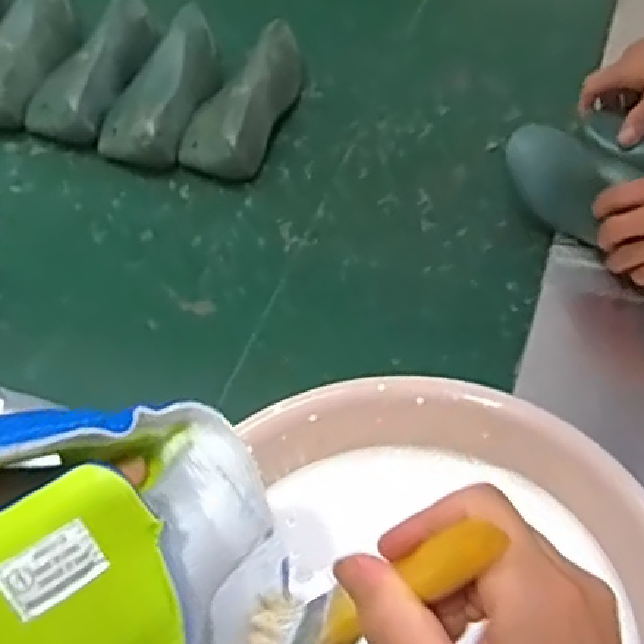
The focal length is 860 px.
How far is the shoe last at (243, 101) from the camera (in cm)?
86.6
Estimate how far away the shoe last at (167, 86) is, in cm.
87.0
